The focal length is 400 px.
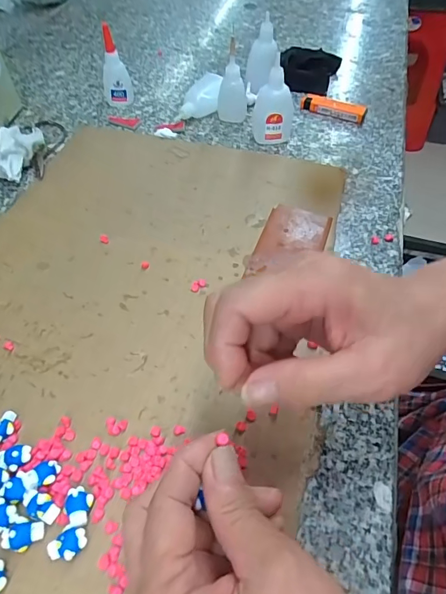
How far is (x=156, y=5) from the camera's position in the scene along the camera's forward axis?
2.380ft

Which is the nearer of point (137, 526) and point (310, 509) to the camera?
point (137, 526)

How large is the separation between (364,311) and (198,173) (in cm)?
30.5

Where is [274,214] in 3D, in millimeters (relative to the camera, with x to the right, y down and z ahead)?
(50, -81, 392)

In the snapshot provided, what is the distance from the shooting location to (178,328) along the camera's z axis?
0.322m

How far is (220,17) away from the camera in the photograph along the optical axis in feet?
2.253

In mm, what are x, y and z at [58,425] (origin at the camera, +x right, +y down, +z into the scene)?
(-112, 87, 274)

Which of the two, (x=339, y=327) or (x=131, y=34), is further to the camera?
(x=131, y=34)

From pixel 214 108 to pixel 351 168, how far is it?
18.6cm

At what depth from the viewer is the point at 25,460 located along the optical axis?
25.5cm

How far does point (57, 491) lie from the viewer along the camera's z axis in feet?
0.814

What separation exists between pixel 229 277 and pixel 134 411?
0.139 meters

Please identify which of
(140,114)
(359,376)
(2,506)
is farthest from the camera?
(140,114)

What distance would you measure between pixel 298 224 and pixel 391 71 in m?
0.368

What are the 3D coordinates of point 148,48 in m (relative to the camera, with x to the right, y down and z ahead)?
(-0.116, -0.387, 0.627)

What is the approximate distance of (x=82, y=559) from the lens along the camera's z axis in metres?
0.229

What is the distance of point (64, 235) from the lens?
0.379 metres

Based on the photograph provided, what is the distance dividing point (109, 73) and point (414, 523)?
543mm

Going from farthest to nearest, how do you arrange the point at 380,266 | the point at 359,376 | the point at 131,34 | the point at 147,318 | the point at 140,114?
the point at 131,34 > the point at 140,114 > the point at 380,266 > the point at 147,318 > the point at 359,376

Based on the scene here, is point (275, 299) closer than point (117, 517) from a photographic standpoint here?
Yes

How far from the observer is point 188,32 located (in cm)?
65.4

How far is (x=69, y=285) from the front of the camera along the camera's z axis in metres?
0.344

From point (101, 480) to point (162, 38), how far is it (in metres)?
0.656
